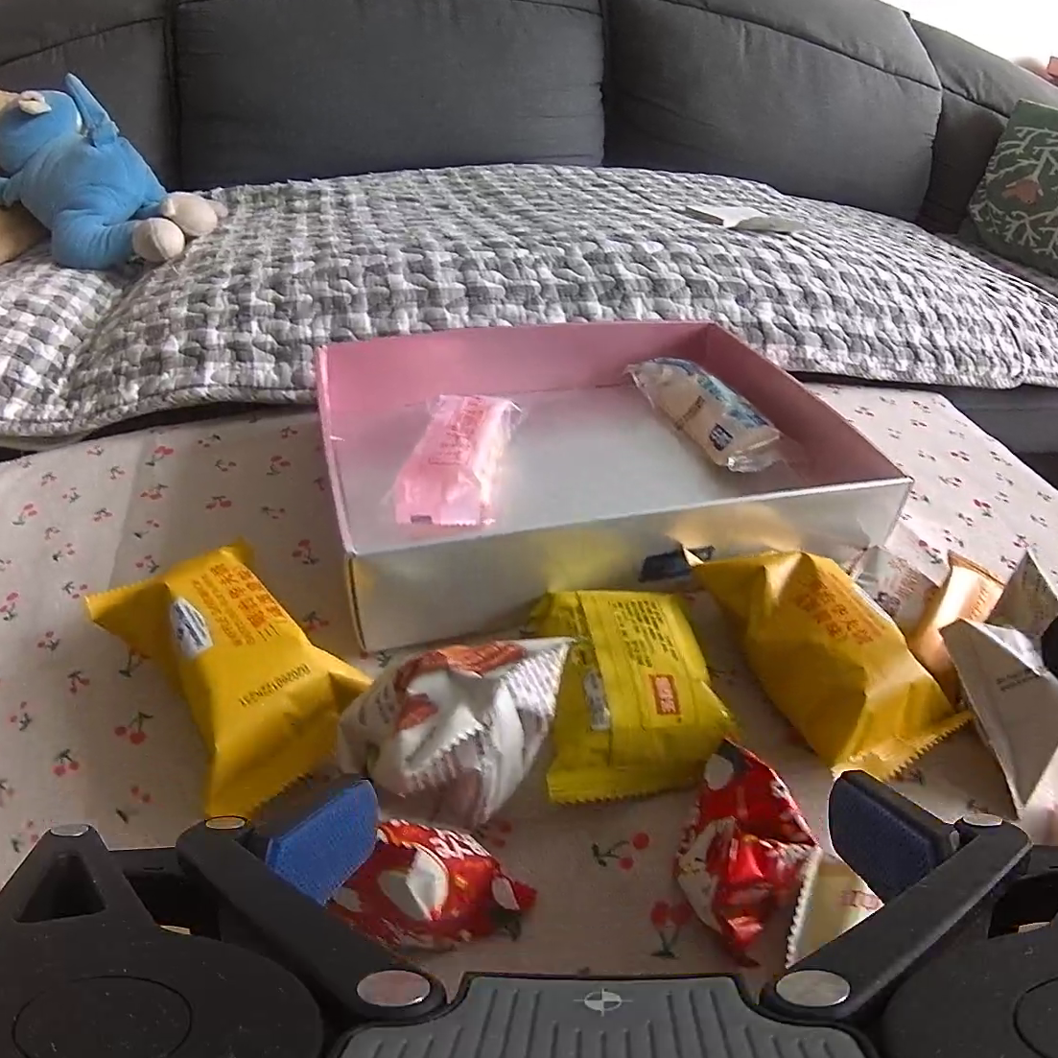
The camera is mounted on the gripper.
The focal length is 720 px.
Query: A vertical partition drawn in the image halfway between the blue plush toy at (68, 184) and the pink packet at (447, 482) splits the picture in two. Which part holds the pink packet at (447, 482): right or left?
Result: right
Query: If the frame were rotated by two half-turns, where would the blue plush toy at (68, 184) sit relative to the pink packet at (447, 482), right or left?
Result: left
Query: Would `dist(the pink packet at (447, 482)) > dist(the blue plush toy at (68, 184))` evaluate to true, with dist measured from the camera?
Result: no
